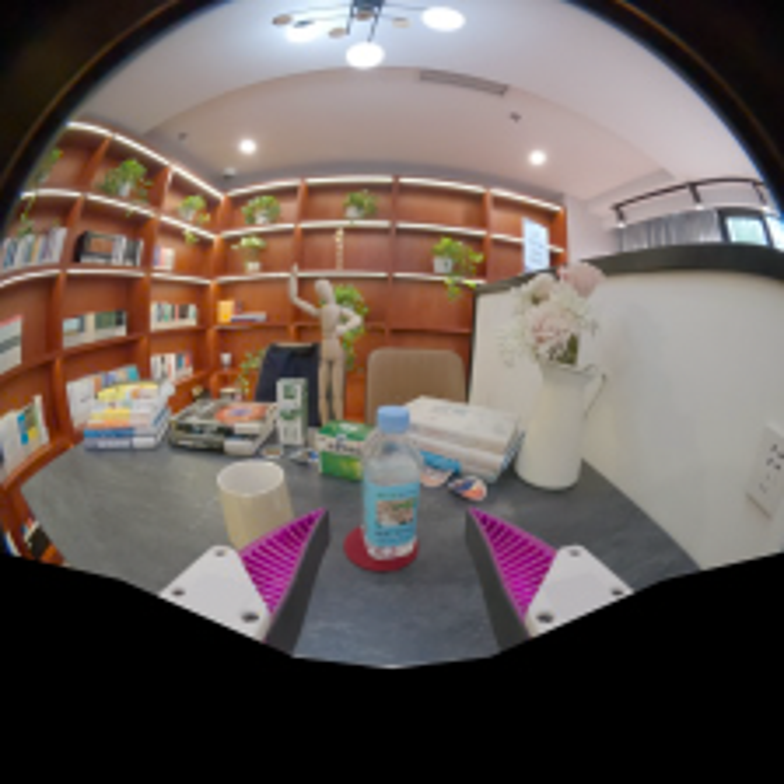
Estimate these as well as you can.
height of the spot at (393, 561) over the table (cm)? Its height is 0.0 centimeters.
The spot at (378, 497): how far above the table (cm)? It's 9.4 centimeters up.
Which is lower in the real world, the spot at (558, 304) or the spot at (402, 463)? The spot at (402, 463) is lower.
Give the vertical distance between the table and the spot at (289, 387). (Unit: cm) It's 11.8 centimeters up.
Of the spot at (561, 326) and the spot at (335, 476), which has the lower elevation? It's the spot at (335, 476).
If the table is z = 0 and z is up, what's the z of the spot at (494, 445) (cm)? It's 6.2 centimeters up.
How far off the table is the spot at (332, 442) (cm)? It's 6.1 centimeters up.
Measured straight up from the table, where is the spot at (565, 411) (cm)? It's 13.4 centimeters up.
